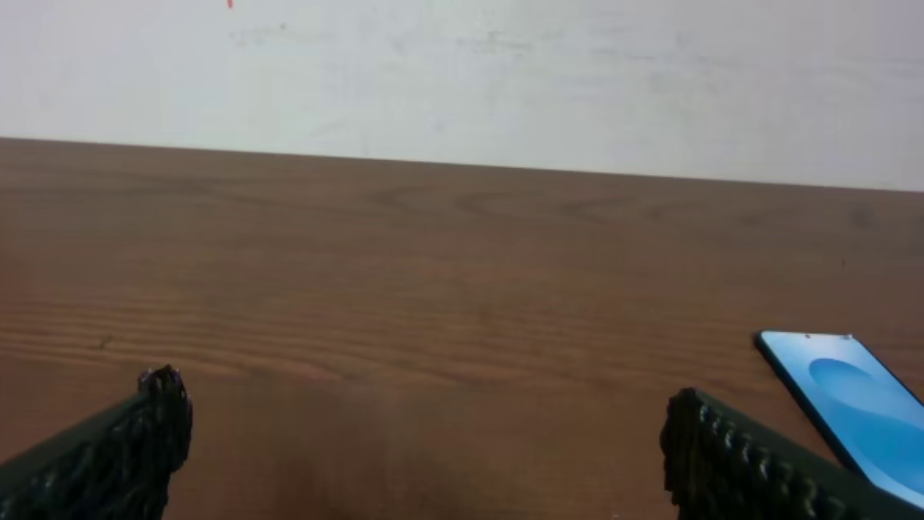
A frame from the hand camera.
**Question:** What advance is still needed to bring the fingertips level with the phone (cm)? A rough figure will do. Digits only.
**Answer:** 17

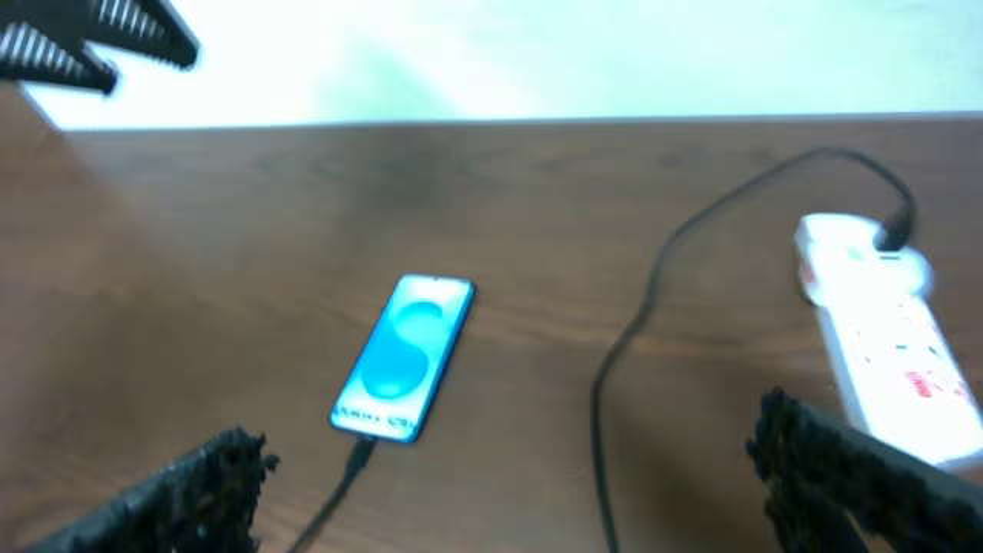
**Question:** What advance is still needed to bring the fingertips level with the phone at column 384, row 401 (cm)? A rough figure will do. Digits only.
**Answer:** 24

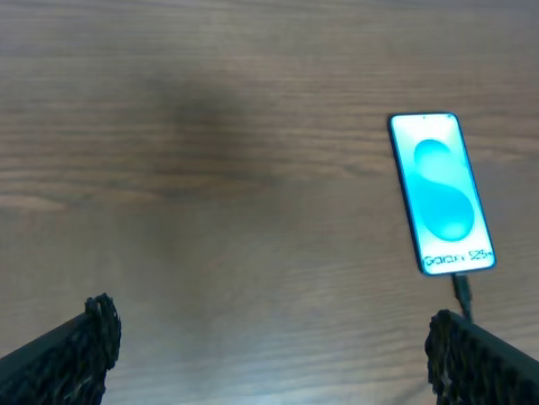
**Question:** What advance is still needed to bring the fingertips level with the phone (cm)? A rough figure will do. Digits only.
**Answer:** 23

